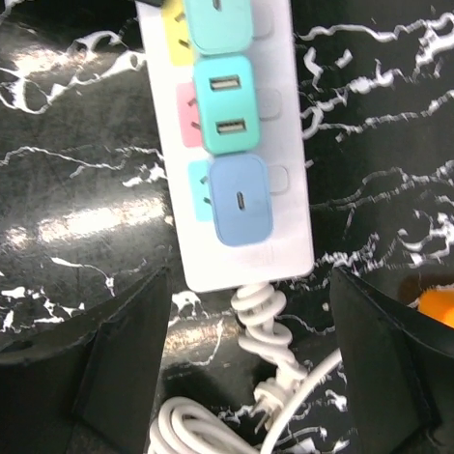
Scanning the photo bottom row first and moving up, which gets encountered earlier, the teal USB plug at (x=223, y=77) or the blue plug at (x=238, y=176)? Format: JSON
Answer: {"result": "the blue plug"}
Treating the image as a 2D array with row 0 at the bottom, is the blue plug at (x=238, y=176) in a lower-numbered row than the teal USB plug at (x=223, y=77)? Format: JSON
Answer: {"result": "yes"}
